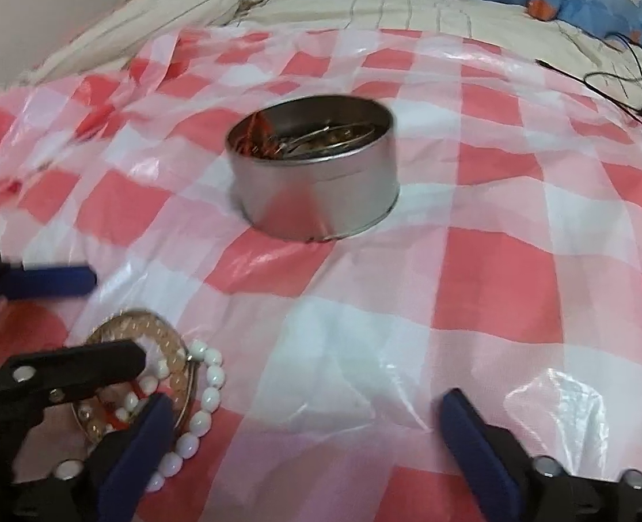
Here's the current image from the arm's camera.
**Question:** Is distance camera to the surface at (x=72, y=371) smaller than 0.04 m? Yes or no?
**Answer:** No.

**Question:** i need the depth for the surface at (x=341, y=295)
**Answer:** Around 147 mm.

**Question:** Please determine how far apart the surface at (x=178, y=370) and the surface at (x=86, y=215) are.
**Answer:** Around 125 mm.

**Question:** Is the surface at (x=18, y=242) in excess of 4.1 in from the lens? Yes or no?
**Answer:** Yes.

